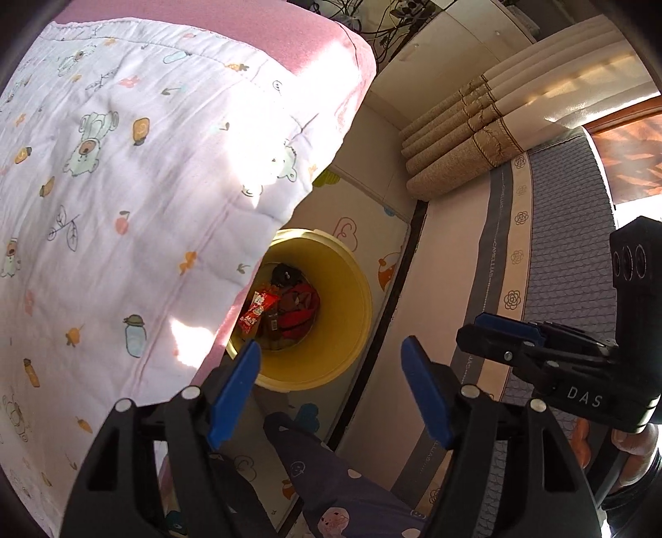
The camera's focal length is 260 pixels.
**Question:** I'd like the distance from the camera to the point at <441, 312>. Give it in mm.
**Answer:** The depth is 572 millimetres.

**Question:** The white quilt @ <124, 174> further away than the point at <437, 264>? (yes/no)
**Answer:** No

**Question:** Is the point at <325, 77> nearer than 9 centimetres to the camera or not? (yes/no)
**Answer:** No

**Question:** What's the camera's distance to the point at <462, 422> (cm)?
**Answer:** It's 6.3 centimetres away.

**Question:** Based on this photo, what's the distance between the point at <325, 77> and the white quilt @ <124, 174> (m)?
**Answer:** 0.214 metres or so.

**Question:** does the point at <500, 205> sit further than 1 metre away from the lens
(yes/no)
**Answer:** No

